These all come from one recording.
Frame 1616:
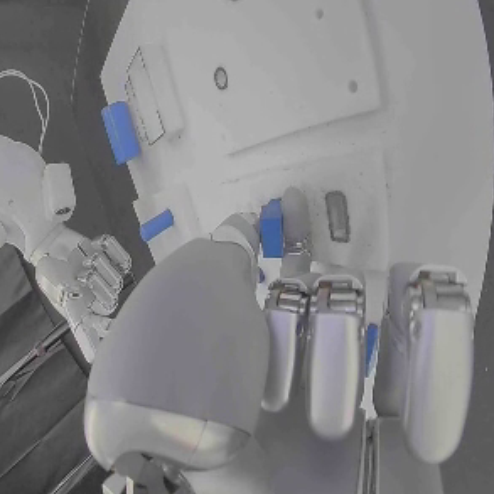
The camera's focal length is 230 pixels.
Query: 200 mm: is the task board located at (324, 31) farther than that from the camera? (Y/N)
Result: N
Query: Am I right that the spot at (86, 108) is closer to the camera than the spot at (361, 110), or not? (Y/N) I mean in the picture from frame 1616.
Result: N
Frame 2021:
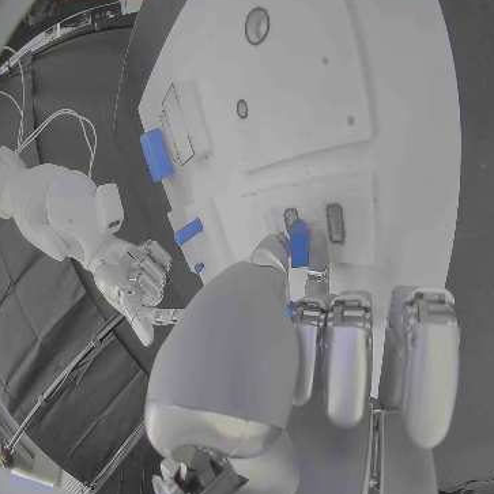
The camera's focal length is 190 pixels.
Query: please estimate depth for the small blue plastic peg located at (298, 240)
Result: 120 mm
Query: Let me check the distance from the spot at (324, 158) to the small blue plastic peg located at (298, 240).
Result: 48 mm
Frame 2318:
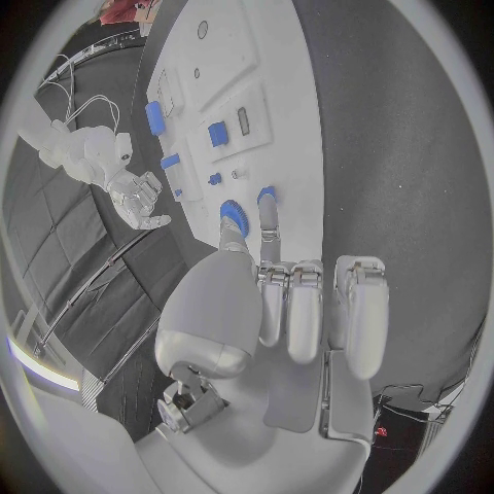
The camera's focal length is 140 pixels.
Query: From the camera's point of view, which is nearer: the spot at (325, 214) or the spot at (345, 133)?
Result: the spot at (345, 133)
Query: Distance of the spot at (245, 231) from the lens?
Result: 220 mm
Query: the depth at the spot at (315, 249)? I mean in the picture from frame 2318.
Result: 163 mm
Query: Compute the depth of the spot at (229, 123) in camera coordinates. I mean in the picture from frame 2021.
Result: 153 mm
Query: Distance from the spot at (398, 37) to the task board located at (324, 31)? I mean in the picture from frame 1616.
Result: 34 mm
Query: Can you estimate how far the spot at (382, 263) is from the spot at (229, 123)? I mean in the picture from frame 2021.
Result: 154 mm
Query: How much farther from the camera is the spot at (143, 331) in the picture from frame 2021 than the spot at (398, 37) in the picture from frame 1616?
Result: 123 mm
